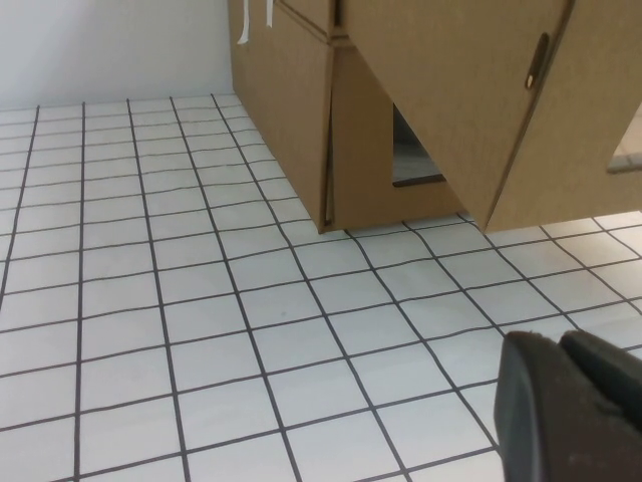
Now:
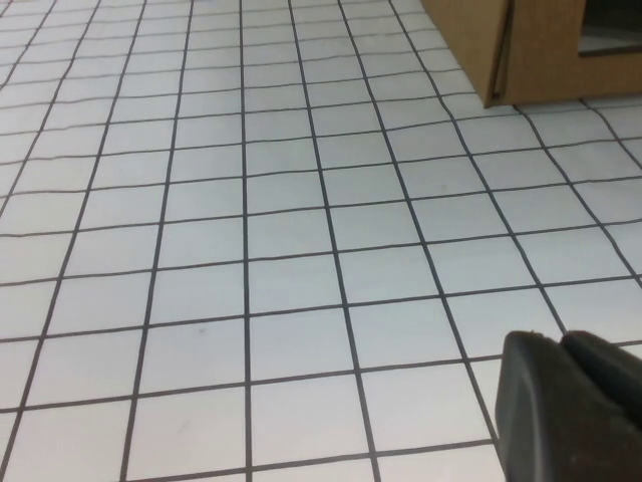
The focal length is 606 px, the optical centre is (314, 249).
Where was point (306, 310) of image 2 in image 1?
[142, 463]
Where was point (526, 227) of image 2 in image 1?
[359, 349]
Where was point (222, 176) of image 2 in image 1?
[55, 320]
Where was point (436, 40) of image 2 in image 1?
[275, 170]
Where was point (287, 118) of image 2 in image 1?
[128, 253]
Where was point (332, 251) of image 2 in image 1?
[171, 393]
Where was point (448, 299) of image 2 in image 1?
[288, 432]
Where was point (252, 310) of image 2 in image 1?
[82, 471]
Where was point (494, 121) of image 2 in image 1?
[327, 245]
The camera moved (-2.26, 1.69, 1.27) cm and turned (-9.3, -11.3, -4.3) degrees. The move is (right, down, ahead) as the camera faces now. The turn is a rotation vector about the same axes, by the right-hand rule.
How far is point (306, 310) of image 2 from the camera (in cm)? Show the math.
In image 1: (142, 463)
Lens distortion: small
With the camera's turn undone = (142, 463) rotated by (9.3, 11.3, 4.3) degrees = (260, 344)
Disparity in x = 260 - 306 = -46 px
Pixels from centre = 260 - 314 = -54 px
Depth = (focal length * move right - pixels from centre * move ahead) / disparity = (606 * (-2.26) - (-54) * 1.27) / (-46) = (-1369.56 - (-68.58)) / (-46) = -1300.98 / (-46) = 28.3 cm
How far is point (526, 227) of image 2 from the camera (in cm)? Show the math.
In image 1: (359, 349)
Lens distortion: small
With the camera's turn undone = (359, 349) rotated by (9.3, 11.3, 4.3) degrees = (477, 259)
Disparity in x = 477 - 526 = -49 px
Pixels from centre = 477 - 314 = 163 px
Depth = (focal length * move right - pixels from centre * move ahead) / disparity = (606 * (-2.26) - 163 * 1.27) / (-49) = (-1369.56 - 207.01) / (-49) = -1576.57 / (-49) = 32.2 cm
